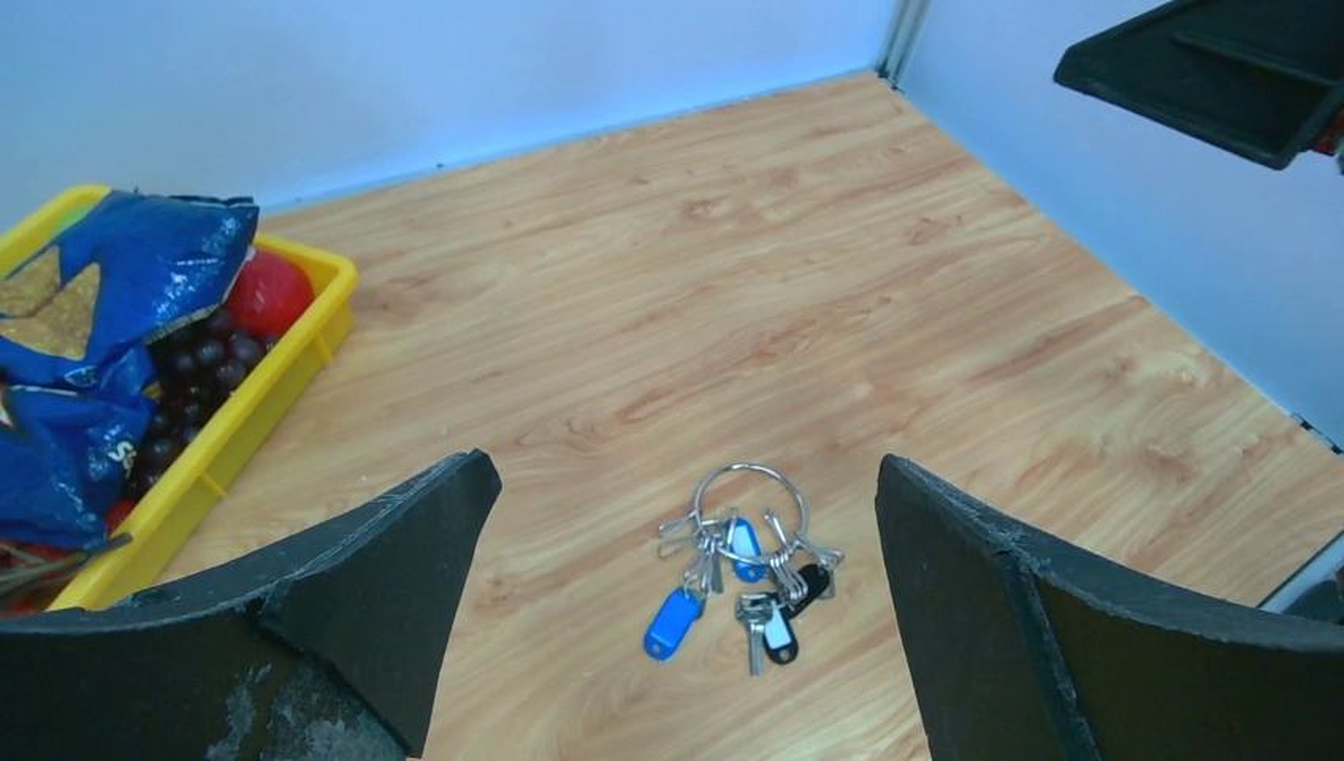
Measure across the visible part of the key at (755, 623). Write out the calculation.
True size ≈ 5.1 cm
Endpoints: (755, 595), (755, 676)
Apparent size = 676 − 595 = 81 px
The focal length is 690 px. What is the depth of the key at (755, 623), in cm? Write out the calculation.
Distance = focal length × true size ÷ apparent size = 690 × 5.1 ÷ 81 = 43.4 cm
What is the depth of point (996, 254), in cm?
71.6
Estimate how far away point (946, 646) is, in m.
0.109
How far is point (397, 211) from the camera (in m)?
0.653
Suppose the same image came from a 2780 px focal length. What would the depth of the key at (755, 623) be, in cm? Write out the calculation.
Distance = focal length × true size ÷ apparent size = 2780 × 5.1 ÷ 81 = 175.0 cm
